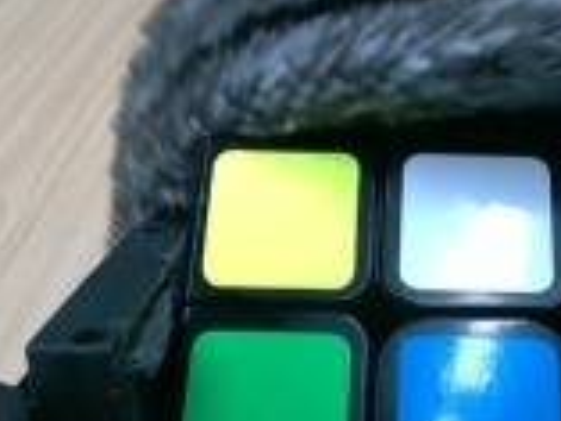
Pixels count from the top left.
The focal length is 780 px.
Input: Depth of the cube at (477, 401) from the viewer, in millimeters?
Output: 76mm
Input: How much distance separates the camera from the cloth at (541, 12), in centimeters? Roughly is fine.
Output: 9cm
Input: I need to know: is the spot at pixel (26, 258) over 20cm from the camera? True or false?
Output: true
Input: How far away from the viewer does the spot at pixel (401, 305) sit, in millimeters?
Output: 83mm
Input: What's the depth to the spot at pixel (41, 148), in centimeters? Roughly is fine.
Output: 35cm
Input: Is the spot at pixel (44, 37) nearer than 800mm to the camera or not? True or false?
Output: true
